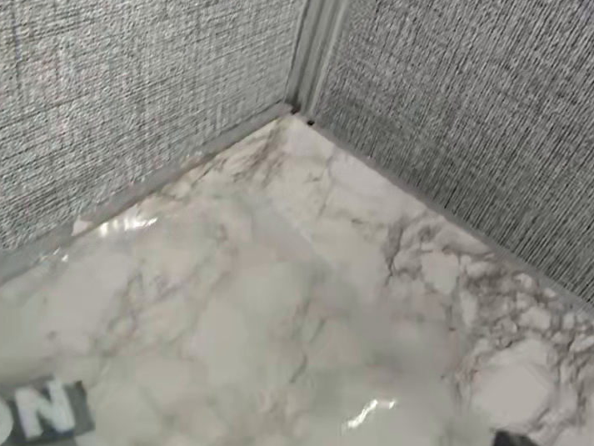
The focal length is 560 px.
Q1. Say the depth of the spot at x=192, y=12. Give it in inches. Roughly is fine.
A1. 21 in.

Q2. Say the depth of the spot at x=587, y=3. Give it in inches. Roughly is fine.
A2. 22 in.

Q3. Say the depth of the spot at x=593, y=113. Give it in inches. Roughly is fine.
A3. 24 in.

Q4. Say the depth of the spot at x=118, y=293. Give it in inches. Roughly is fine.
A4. 19 in.

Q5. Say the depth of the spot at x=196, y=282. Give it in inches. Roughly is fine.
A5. 20 in.

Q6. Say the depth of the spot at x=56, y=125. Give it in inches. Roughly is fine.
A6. 19 in.

